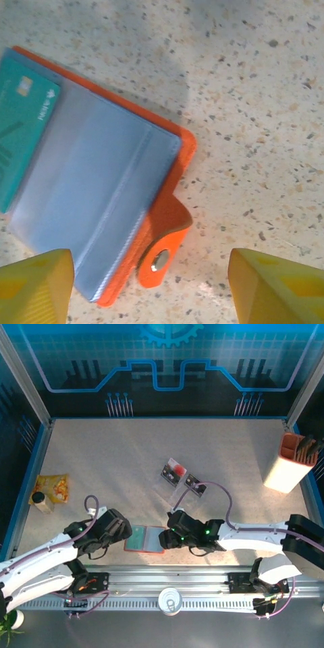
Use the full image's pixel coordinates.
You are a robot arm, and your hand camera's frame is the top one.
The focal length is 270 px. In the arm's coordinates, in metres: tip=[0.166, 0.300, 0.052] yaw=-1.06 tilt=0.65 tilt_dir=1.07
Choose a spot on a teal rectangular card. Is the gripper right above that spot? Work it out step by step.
Teal rectangular card: at (7, 149)
Going straight down, the gripper lands at: (162, 254)
Error right in the picture ≈ -0.105 m
Error up in the picture ≈ 0.051 m
Picture right, in the arm's axes = (cos(yaw), sin(yaw)) = (cos(-1.06), sin(-1.06)) = (0.489, -0.872)
Picture up, in the arm's axes = (-sin(yaw), cos(yaw)) = (0.872, 0.489)
Move = error right × picture right + error up × picture up = -0.105 × (0.489, -0.872) + 0.051 × (0.872, 0.489) = (-0.007, 0.116) m
Goal = tip + move = (0.166, 0.300) + (-0.007, 0.116) = (0.159, 0.416) m
Distance to move = √((-0.007)² + 0.116²) = 0.116 m
Lined up (within 0.02 m)? 0.116 ≥ 0.02, so no
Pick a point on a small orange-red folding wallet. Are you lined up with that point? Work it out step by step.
Small orange-red folding wallet: at (99, 203)
Going straight down, the gripper lands at: (162, 254)
Error right in the picture ≈ -0.040 m
Error up in the picture ≈ 0.019 m
Picture right, in the arm's axes = (cos(yaw), sin(yaw)) = (cos(-1.06), sin(-1.06)) = (0.489, -0.872)
Picture up, in the arm's axes = (-sin(yaw), cos(yaw)) = (0.872, 0.489)
Move = error right × picture right + error up × picture up = -0.040 × (0.489, -0.872) + 0.019 × (0.872, 0.489) = (-0.003, 0.044) m
Goal = tip + move = (0.166, 0.300) + (-0.003, 0.044) = (0.163, 0.344) m
Distance to move = √((-0.003)² + 0.044²) = 0.044 m
Lined up (within 0.02 m)? 0.044 ≥ 0.02, so no
